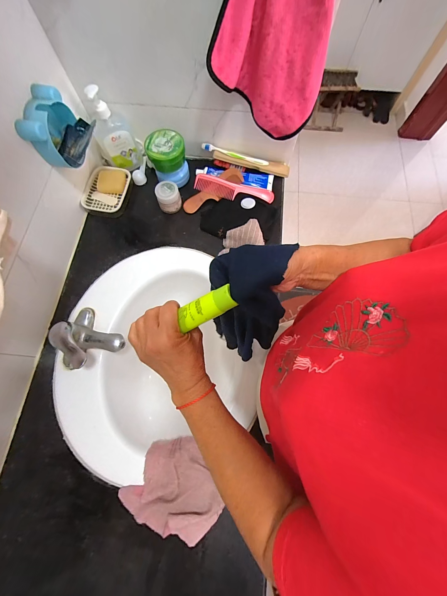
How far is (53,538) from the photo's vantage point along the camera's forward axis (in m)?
0.43

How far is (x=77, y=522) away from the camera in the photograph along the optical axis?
43.6 cm

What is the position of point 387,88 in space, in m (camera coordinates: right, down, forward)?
(1.300, -1.661, 1.905)

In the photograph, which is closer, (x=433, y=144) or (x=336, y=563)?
(x=336, y=563)

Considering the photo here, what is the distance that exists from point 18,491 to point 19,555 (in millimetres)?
101

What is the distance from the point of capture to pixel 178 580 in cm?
40.4

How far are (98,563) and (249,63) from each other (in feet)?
3.12

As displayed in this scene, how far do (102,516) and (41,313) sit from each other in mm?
421

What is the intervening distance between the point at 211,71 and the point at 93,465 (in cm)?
76.6

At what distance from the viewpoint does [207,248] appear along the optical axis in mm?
604

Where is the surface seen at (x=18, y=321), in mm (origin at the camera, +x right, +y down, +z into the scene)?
(-436, 50, 511)

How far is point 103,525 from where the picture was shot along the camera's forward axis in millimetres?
433

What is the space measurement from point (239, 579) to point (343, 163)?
2.20 metres

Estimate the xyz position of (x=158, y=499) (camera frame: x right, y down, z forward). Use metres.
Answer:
(-0.117, 0.360, 0.430)

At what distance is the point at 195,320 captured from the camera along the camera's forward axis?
0.955 feet

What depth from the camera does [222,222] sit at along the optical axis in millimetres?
621

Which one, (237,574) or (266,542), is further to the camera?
(237,574)

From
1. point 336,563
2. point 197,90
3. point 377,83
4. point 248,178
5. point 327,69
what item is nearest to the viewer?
point 336,563

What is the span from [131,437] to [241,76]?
75.6cm

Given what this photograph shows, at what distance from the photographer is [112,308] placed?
550 millimetres

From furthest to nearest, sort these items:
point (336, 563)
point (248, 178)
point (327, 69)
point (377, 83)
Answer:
point (377, 83)
point (327, 69)
point (248, 178)
point (336, 563)

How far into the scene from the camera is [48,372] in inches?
20.20
